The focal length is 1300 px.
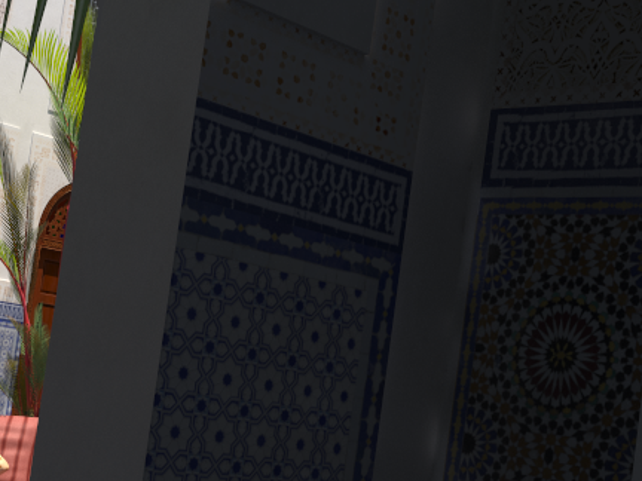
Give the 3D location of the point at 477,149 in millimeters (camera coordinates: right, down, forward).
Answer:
(189, -110, 1619)

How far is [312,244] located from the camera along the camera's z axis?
4.54 feet

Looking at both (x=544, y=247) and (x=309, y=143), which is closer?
(x=309, y=143)

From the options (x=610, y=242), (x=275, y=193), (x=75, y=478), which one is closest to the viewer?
(x=75, y=478)

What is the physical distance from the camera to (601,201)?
4.91 feet

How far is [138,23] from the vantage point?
112 centimetres

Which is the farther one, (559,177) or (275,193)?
(559,177)

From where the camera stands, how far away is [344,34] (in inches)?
55.3

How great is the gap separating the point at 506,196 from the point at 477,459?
31 centimetres

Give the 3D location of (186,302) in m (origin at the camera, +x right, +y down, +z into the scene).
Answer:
(-0.13, 0.06, 1.25)

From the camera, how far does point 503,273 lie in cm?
156

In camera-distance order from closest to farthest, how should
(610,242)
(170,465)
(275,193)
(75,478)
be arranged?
(75,478)
(170,465)
(275,193)
(610,242)

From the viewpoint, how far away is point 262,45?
132cm

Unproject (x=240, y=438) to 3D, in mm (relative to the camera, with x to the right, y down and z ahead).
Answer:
(-82, 201, 1308)

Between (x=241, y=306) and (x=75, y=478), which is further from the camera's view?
(x=241, y=306)

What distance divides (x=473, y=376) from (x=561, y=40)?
406 millimetres

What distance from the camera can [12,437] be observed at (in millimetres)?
5335

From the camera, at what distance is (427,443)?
1562 mm

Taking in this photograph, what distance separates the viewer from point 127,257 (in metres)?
1.08

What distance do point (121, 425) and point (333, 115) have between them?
489 millimetres

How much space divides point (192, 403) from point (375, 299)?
0.29 meters

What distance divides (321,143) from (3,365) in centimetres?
544

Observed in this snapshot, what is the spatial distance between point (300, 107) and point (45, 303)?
5600 mm
